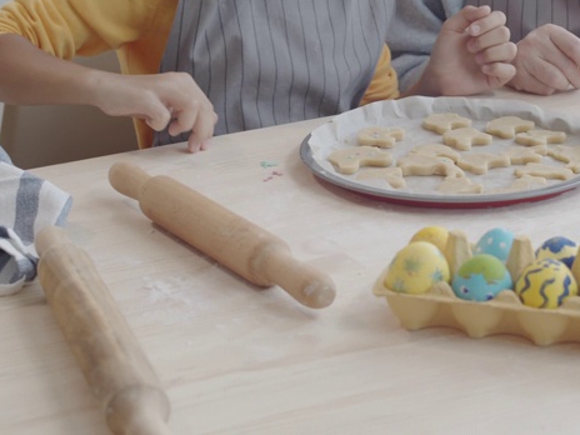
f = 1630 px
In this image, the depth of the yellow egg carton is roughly 1.14 meters.
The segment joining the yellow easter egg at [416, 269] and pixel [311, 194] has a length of 0.30 meters.
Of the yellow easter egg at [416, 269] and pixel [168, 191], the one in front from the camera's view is the yellow easter egg at [416, 269].
